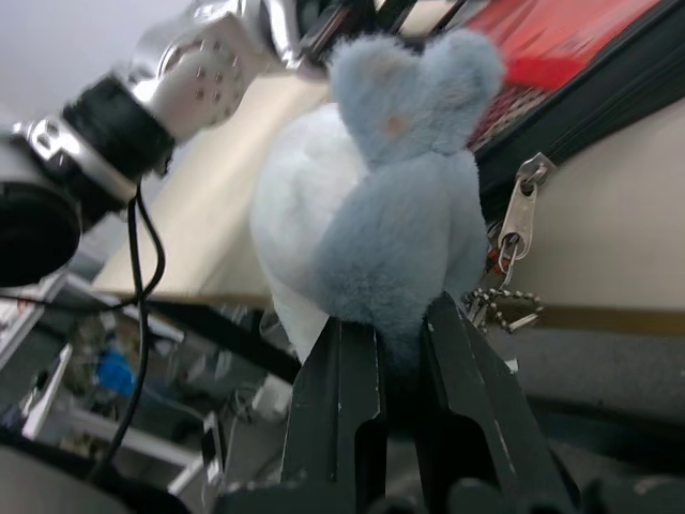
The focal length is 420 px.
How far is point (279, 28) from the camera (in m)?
0.248
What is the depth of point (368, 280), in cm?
7.1
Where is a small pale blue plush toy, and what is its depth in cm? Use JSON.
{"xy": [365, 245], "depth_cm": 7.1}
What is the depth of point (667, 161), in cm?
13.1
